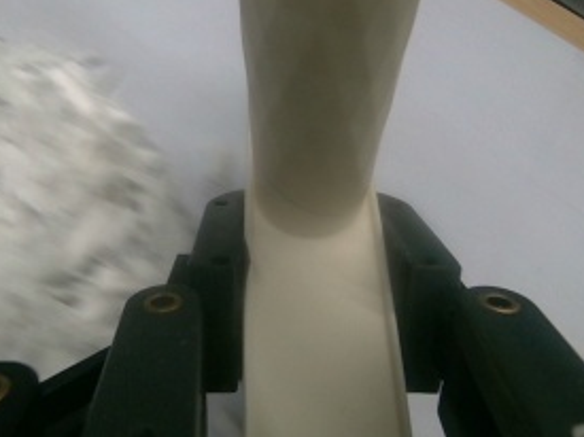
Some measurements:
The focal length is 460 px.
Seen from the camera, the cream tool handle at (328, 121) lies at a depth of 76 mm.
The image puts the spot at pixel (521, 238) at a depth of 215 mm.
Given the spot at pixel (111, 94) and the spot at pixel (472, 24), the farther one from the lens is the spot at pixel (472, 24).
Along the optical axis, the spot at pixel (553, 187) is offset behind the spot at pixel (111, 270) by 91 mm.
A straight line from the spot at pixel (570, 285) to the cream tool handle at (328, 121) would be 183 mm long.
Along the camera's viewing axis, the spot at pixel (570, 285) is 209 mm out.
